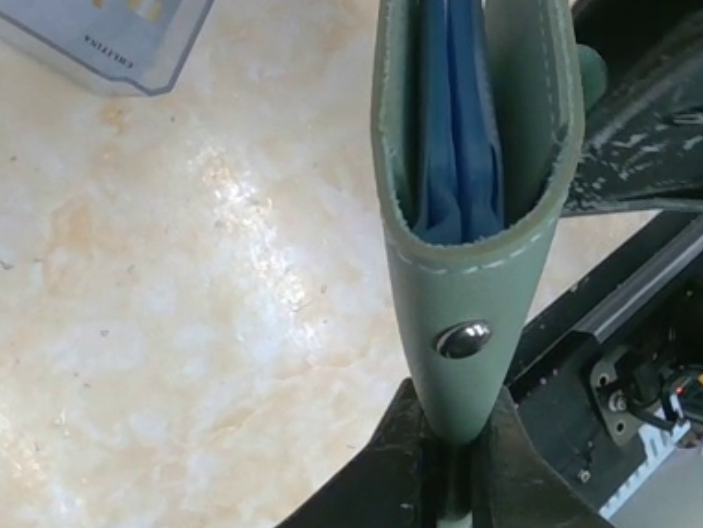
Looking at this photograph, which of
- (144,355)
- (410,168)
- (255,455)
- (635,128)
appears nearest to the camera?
(410,168)

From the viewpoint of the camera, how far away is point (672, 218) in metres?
0.526

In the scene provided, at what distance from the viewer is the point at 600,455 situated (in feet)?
1.662

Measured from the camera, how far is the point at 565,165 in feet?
0.284

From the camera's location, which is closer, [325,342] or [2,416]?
[2,416]

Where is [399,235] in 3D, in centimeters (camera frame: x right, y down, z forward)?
(0.5, -0.3, 8.2)

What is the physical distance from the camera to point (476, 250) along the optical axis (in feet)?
0.268

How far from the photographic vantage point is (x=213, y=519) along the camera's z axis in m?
0.381

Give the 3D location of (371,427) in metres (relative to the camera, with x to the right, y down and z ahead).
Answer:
(0.012, 0.086, 0.421)

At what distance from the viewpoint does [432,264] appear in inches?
3.19

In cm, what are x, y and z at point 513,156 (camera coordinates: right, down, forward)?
(2.1, -1.4, 10.1)

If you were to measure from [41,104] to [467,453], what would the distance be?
0.267 meters

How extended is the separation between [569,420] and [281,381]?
0.202 m

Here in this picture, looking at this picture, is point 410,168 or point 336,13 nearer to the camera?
point 410,168

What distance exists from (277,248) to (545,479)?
0.965 feet

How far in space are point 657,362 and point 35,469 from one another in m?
0.375

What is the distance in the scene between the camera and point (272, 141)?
0.372 m

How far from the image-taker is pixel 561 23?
0.095 meters

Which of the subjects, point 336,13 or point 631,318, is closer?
point 336,13

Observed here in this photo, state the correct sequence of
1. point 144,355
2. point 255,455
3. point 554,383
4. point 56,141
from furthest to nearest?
point 554,383 > point 255,455 > point 144,355 > point 56,141

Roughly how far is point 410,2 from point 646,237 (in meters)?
0.445

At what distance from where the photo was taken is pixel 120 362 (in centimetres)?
35.1
